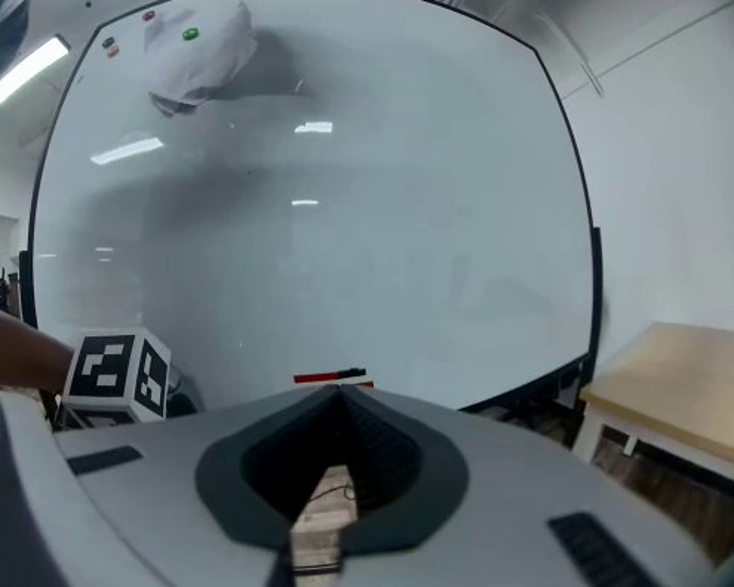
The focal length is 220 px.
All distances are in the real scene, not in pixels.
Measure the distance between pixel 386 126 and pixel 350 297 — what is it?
25.3 cm

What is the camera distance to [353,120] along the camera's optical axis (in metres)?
0.265

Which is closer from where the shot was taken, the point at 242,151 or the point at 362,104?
the point at 242,151

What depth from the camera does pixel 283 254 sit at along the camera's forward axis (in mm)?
258

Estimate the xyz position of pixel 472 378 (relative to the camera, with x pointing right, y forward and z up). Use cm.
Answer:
(17.3, 34.7, -14.0)

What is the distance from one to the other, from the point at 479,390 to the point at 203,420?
1.316 ft

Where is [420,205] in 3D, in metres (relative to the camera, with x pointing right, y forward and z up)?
(0.077, 0.300, 0.123)

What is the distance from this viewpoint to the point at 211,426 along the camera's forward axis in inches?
2.32

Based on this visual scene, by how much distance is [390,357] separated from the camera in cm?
30.5

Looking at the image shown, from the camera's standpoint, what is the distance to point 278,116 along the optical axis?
0.779 feet

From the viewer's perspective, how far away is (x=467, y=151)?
0.317m

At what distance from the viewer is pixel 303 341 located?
272 mm

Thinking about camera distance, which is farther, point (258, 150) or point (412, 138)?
point (412, 138)

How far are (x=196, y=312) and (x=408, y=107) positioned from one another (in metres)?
0.429

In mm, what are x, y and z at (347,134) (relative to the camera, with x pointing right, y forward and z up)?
(-22, 265, 220)

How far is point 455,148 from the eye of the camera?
1.018 feet

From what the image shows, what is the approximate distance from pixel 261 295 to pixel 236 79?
0.331 metres

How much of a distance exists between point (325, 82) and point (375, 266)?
0.291 meters

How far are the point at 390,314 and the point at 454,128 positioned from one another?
0.322 meters

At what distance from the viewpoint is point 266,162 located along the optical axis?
0.790ft
